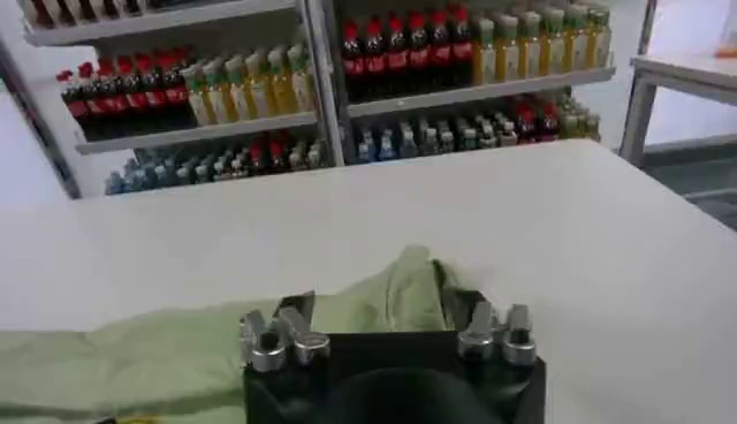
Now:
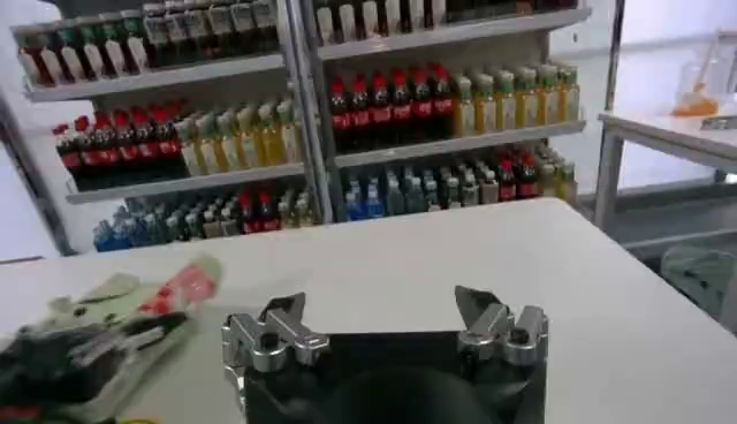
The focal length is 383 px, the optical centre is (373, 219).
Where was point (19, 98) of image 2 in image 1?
[20, 42]
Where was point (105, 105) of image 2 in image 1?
[108, 50]
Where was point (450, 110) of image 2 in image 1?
[470, 55]
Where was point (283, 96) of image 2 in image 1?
[293, 40]
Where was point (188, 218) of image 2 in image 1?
[198, 169]
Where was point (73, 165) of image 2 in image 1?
[79, 113]
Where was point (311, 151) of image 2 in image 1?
[323, 101]
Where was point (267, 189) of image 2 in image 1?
[278, 140]
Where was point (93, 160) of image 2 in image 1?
[100, 109]
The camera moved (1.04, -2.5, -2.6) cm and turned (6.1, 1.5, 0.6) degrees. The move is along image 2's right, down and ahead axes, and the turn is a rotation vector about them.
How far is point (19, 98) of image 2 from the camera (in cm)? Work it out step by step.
In image 1: (20, 42)
Lens distortion: small
With the camera's turn undone = (20, 42) rotated by (-6.1, -1.5, -0.6) degrees = (15, 89)
Parallax in y = 89 − 98 = -9 px, too small to triangulate
Estimated depth ≈ 185.5 cm
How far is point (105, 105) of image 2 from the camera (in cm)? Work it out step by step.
In image 1: (108, 50)
Lens distortion: small
With the camera's turn undone = (108, 50) rotated by (-6.1, -1.5, -0.6) degrees = (102, 97)
Parallax in y = 97 − 105 = -8 px, too small to triangulate
Estimated depth ≈ 156.7 cm
